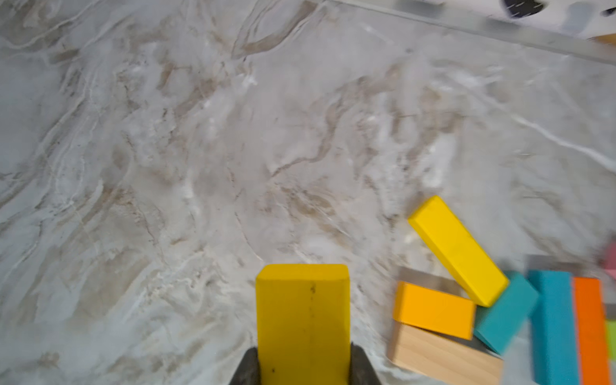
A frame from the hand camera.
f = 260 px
I'm wondering how far the spot at (x=77, y=354) is from the yellow block @ (x=302, y=313).
a: 4.7 inches
b: 8.2 inches
c: 2.7 inches
Answer:
b
Tell me how far it is between the spot at (x=166, y=215) and the spot at (x=557, y=138).
a: 8.0 inches
b: 4.2 inches
c: 28.8 inches
d: 15.2 inches
Answer:
d
What's the camera's distance to the yellow block @ (x=302, y=313)?
a: 3.0 inches
b: 12.5 inches
c: 6.1 inches
Answer:
a
Determine whether the spot at (x=446, y=104) or the spot at (x=447, y=291) is closer to the camera.
a: the spot at (x=446, y=104)
b: the spot at (x=447, y=291)
Answer:
b
